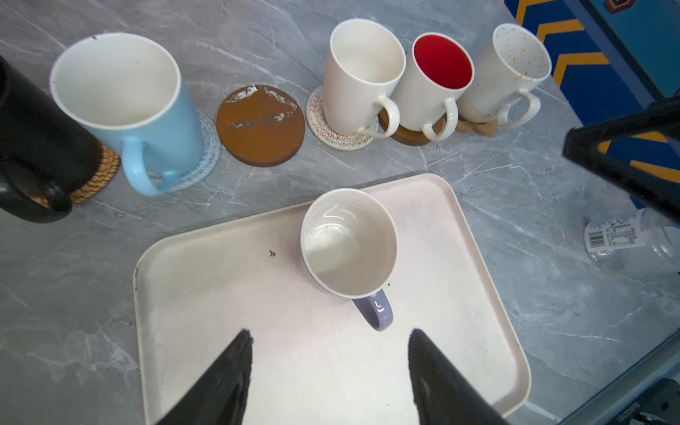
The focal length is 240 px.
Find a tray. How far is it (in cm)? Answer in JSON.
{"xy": [220, 279], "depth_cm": 25.0}
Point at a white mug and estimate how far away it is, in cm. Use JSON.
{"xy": [367, 56], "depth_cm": 28.5}
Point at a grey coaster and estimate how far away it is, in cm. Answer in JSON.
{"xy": [197, 174], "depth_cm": 27.4}
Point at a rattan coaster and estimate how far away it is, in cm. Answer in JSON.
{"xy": [109, 164], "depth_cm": 26.0}
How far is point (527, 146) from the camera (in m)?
0.408
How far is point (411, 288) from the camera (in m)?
0.288
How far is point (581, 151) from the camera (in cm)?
13.5
